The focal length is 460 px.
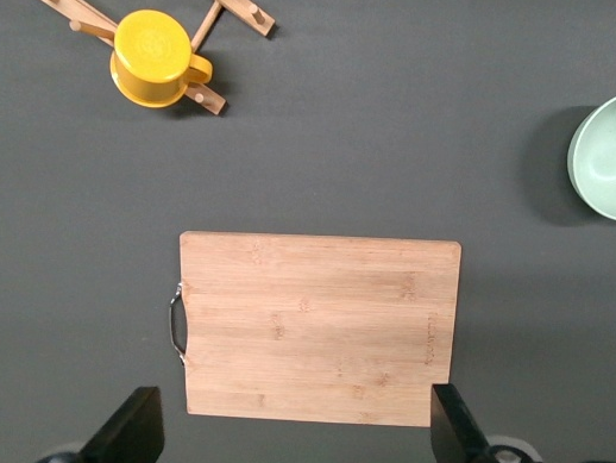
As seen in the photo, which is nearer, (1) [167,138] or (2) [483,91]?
(2) [483,91]

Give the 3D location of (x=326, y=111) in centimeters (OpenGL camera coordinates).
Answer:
(2.1, 13.7, -52.7)

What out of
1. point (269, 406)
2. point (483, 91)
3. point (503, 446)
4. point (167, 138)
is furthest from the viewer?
point (269, 406)

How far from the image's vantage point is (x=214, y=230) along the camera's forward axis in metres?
0.563

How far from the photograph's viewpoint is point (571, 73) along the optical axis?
49.7cm

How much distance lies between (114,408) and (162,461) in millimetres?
97

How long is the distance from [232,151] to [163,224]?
0.123m

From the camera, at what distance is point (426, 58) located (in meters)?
0.508

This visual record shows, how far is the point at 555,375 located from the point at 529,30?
412mm

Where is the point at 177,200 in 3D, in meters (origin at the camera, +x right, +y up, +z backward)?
(-0.156, 0.037, -0.560)

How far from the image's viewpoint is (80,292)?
59.1 centimetres

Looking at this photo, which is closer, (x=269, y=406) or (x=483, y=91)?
(x=483, y=91)

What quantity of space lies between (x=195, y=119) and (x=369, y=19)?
0.225 m

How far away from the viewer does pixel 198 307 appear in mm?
572

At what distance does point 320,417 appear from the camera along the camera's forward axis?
58.4 centimetres

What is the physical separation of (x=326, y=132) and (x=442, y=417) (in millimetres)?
435

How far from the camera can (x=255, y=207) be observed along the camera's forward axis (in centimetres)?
55.4

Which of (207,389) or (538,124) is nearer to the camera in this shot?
(538,124)

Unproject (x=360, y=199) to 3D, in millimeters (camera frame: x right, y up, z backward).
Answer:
(62, 38, -542)

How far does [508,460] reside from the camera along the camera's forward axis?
0.101 m

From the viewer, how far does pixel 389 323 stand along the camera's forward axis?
55.3 centimetres

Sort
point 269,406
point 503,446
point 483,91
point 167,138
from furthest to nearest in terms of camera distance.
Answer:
point 269,406 > point 167,138 > point 483,91 > point 503,446

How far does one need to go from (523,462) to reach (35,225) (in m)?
0.618
